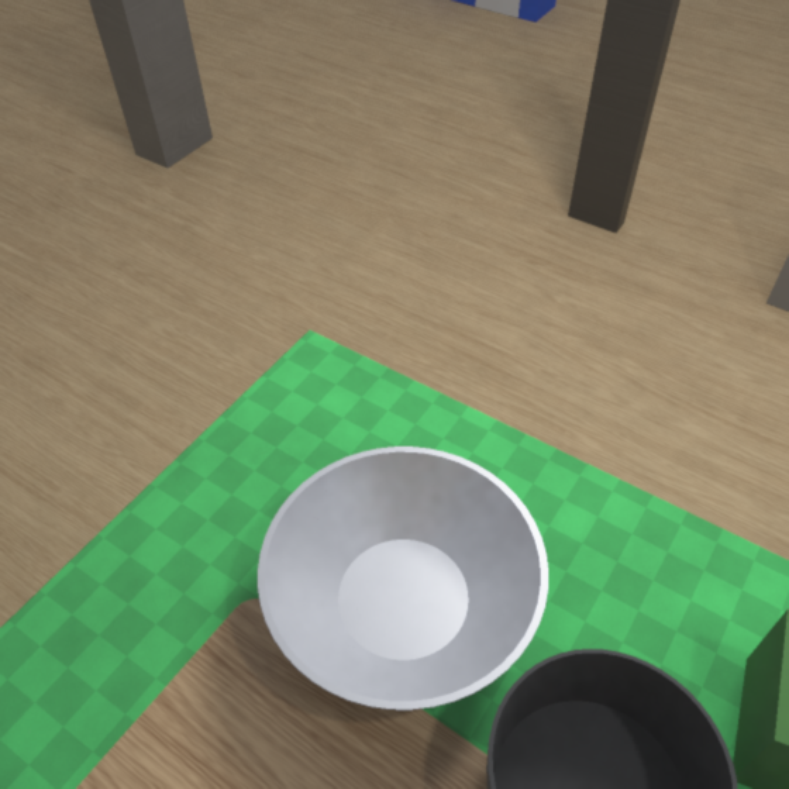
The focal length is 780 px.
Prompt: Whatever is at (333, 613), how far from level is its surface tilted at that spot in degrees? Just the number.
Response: 44

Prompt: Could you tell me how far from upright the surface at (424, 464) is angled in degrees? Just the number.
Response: 38

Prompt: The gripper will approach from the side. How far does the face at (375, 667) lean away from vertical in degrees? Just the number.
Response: 44

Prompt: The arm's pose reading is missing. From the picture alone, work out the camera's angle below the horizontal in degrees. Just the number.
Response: 49

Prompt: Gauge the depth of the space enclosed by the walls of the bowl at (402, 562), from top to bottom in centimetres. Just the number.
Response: 3.8

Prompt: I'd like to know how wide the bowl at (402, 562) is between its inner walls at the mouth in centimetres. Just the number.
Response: 14.0

